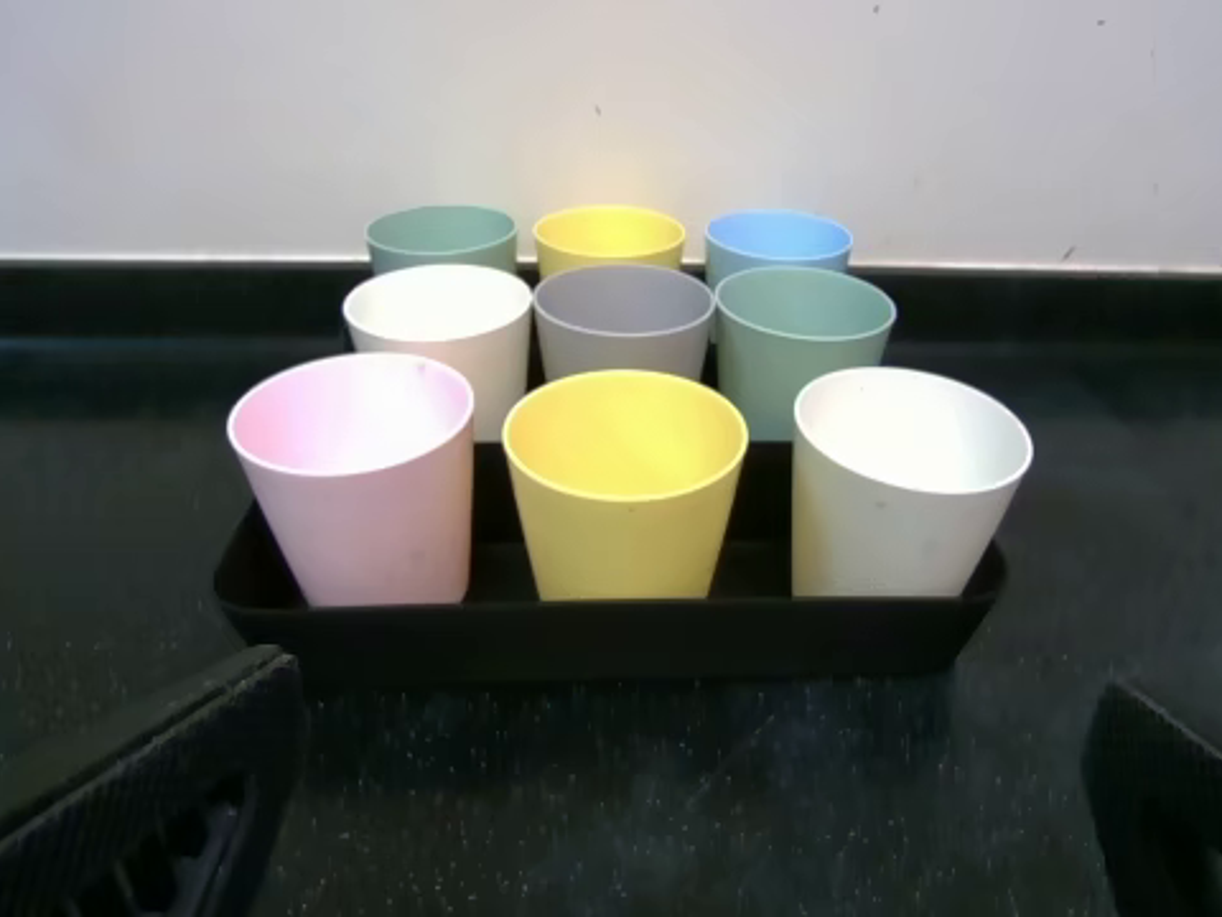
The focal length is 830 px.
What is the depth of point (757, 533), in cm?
35.0
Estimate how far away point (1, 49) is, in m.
0.41
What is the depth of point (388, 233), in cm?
43.2
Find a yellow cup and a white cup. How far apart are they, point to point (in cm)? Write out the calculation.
Yellow cup: at (627, 436), depth: about 29.0 cm
White cup: at (910, 444), depth: about 29.3 cm
Difference in the image plane: about 10.0 cm
Depth difference = 29.3 - 29.0 = 0.3 cm
Distance = sqrt(difference in the image plane^2 + depth difference^2) = sqrt(10.0^2 + 0.3^2) = 10.0 cm
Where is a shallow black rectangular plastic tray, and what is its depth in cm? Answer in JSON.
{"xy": [752, 632], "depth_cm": 27.3}
